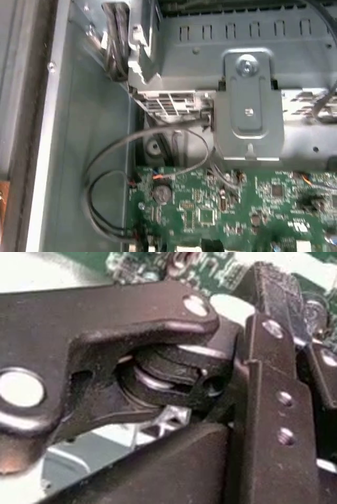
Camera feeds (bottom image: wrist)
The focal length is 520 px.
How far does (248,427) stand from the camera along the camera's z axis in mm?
83

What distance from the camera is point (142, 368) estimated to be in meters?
0.110

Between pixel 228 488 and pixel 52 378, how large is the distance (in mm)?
30

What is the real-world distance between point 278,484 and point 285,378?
0.033 m

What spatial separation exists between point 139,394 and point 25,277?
0.553 feet

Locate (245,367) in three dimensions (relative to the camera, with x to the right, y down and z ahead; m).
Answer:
(0.016, -0.002, 0.104)

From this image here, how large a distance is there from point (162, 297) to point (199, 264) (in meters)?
0.122

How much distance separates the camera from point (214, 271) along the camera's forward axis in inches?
9.04

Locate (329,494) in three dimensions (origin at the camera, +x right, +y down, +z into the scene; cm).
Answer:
(2.8, 2.0, 8.9)

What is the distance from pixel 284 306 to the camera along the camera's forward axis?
0.469 ft

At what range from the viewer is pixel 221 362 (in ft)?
0.370

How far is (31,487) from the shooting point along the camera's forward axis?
0.246 feet

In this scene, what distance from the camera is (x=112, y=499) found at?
0.067 metres

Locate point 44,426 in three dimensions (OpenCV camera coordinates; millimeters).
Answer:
(-16, 6, 71)

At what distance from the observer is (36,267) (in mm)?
254

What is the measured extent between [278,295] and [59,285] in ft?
0.465

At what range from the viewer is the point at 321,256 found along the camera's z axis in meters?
0.220
